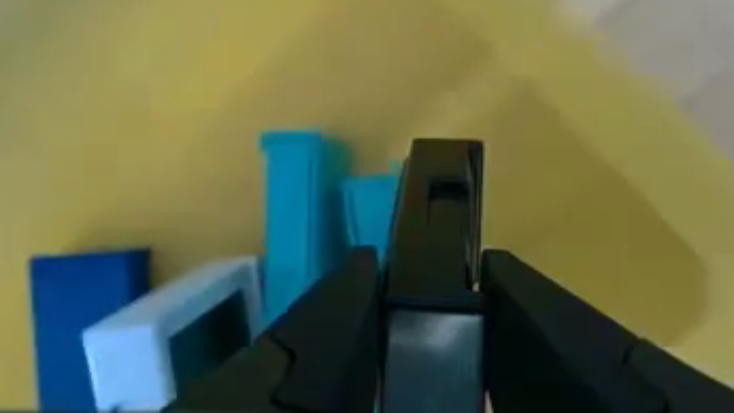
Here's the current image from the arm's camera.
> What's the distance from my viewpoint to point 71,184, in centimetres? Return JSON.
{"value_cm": 23.0}
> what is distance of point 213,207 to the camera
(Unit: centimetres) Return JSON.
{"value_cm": 22.0}
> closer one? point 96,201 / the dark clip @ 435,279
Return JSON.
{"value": "dark clip @ 435,279"}
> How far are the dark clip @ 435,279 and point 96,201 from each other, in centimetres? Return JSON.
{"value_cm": 16.7}
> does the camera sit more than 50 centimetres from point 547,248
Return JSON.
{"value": false}
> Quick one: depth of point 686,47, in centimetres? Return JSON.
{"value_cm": 18.8}
